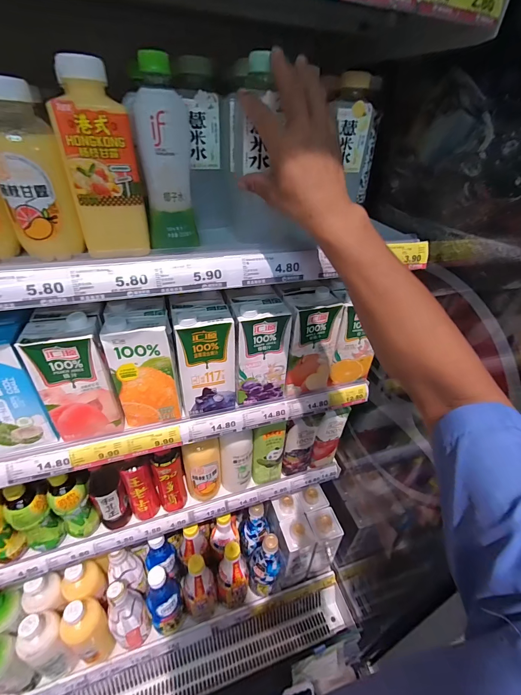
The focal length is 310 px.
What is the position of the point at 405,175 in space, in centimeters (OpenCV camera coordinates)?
(25.5, -30.3, 54.0)

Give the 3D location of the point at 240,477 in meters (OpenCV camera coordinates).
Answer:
(-0.048, 0.307, 0.729)

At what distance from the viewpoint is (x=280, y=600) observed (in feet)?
2.972

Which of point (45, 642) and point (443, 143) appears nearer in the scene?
point (443, 143)

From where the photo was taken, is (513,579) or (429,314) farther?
(429,314)

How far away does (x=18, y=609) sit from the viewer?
2.357 feet

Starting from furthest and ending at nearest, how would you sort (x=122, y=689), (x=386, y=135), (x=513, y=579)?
(x=122, y=689), (x=386, y=135), (x=513, y=579)

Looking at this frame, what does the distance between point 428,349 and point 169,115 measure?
351 millimetres

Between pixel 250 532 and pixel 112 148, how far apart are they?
95.2 centimetres

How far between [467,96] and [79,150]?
50.4cm

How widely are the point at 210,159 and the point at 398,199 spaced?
351 mm

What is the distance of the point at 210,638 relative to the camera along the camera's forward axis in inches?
33.14

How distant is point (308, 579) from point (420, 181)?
1072 millimetres

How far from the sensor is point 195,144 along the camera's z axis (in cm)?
40.7

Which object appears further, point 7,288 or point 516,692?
point 7,288

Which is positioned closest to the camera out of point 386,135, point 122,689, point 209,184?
point 209,184

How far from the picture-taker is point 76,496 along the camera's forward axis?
593 mm

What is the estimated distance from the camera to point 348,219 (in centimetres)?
31.7

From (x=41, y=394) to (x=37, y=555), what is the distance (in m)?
0.435

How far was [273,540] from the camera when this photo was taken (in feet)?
2.604

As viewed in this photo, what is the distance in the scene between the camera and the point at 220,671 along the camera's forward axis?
2.740 ft

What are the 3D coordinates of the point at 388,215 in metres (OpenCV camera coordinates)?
(0.247, -0.253, 0.591)

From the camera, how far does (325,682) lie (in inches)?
39.58
